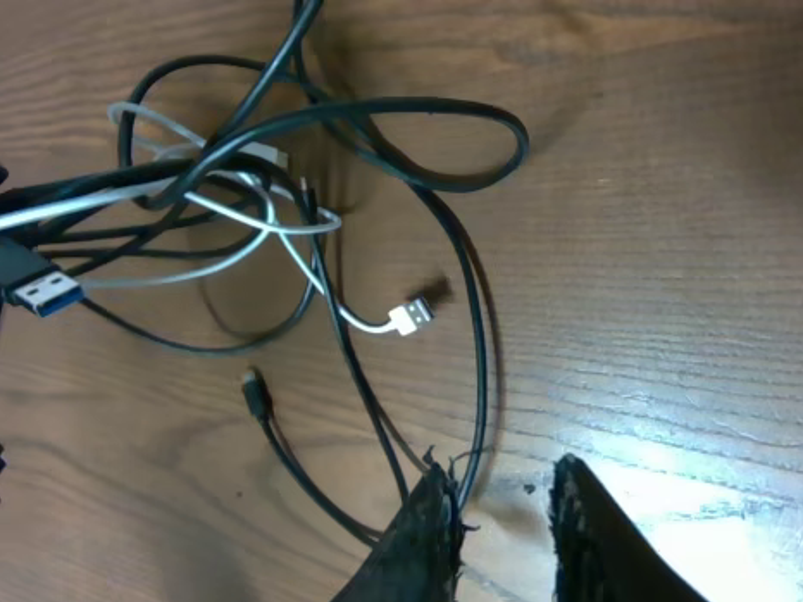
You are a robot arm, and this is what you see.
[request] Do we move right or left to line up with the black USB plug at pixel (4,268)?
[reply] left
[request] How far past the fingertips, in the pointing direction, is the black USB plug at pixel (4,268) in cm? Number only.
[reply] 9.0
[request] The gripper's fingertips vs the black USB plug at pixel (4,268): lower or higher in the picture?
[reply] lower
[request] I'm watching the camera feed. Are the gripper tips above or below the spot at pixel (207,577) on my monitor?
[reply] above
